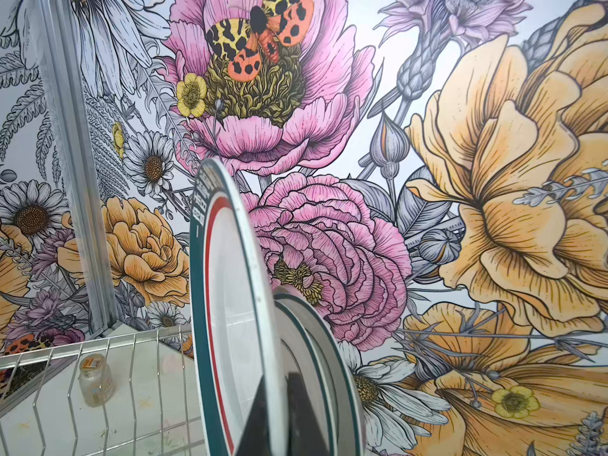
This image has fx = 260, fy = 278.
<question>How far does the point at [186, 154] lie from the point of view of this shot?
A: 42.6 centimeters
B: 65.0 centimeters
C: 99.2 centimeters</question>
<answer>A</answer>
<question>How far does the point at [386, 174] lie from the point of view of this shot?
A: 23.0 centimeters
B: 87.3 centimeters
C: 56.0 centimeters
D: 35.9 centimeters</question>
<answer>D</answer>
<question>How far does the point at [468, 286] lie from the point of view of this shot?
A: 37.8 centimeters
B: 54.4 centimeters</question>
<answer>A</answer>
